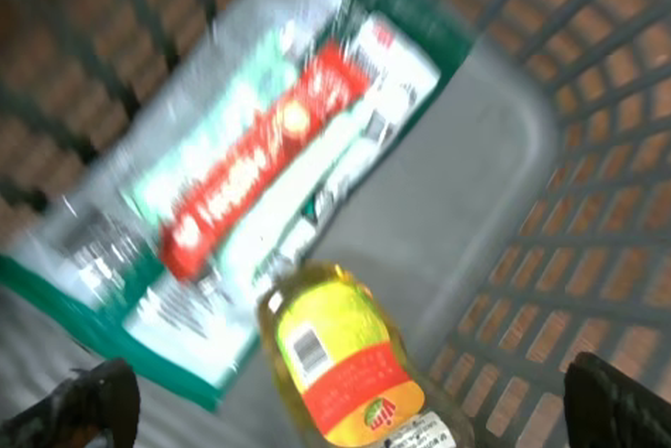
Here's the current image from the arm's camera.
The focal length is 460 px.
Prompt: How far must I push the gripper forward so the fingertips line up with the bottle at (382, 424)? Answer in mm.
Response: 46 millimetres

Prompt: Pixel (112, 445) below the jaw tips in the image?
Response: yes

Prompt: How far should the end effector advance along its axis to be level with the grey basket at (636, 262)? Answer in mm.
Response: 92 millimetres

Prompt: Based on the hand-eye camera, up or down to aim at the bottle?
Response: down

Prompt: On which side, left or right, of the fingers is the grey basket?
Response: right

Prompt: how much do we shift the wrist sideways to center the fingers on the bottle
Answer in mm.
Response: 8 millimetres to the right

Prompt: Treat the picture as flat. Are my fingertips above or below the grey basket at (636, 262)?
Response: below

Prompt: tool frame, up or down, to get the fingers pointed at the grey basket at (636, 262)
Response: down

